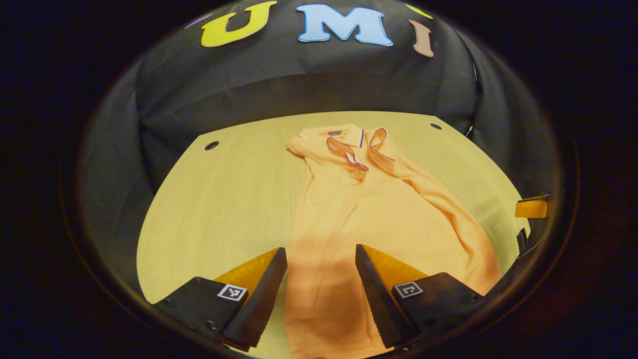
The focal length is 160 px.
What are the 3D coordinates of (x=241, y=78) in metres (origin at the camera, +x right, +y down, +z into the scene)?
(-0.303, -0.466, 0.442)

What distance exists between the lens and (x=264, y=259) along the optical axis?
0.116m

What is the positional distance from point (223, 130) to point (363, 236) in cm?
68.3

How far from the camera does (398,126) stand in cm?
49.6

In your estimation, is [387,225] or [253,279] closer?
[253,279]

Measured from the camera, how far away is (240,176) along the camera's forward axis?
1.096ft

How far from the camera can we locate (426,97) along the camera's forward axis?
0.564 m

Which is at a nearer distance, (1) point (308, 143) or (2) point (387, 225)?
(2) point (387, 225)

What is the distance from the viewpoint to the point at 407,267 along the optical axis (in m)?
0.090

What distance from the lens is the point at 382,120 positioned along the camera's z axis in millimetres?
538

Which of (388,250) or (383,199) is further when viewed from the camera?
(383,199)

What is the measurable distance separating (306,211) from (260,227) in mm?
79

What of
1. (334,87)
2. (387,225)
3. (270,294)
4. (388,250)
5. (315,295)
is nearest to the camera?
(270,294)

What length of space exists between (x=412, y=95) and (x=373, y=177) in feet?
2.069

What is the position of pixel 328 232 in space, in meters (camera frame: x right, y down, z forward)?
(0.013, 0.080, 0.215)

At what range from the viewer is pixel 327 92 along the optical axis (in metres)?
0.542

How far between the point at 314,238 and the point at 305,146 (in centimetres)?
23.7

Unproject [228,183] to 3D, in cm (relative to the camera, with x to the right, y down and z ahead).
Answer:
(-20.4, 0.2, 31.8)

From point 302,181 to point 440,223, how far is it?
27.5cm

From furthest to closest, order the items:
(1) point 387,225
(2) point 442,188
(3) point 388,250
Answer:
(2) point 442,188
(1) point 387,225
(3) point 388,250

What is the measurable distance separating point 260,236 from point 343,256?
0.127m

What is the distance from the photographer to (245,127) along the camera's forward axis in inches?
21.99

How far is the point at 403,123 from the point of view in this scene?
521mm
